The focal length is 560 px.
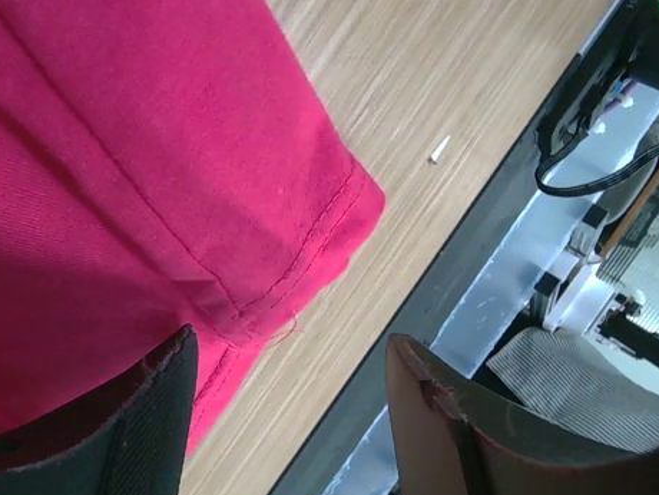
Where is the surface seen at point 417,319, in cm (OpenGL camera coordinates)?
(5.6, -4.6, -36.1)

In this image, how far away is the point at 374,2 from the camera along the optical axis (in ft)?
0.47

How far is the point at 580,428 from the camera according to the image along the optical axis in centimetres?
88.9

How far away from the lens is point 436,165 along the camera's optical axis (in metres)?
0.24

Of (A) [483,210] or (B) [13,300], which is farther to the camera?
(A) [483,210]

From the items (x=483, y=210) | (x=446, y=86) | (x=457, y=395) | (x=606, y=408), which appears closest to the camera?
(x=457, y=395)

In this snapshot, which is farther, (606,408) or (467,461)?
(606,408)

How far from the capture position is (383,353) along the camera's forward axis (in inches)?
13.63

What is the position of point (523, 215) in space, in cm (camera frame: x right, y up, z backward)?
(15.0, 2.4, -44.2)

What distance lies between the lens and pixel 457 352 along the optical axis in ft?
1.85

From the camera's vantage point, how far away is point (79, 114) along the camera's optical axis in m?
0.09

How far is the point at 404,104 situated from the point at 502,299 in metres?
0.46

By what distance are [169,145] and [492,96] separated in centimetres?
18.4

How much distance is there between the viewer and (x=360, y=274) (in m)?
0.24

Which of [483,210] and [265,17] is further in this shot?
[483,210]

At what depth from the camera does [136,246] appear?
0.12m

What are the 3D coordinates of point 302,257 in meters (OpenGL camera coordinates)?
(-0.008, -0.003, -0.163)

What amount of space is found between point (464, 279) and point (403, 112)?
23.2 centimetres

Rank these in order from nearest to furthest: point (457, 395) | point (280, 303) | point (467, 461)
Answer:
1. point (467, 461)
2. point (457, 395)
3. point (280, 303)

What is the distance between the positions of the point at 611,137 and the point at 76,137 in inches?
21.03

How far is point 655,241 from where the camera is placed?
2966mm

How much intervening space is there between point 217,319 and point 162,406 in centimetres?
5.0
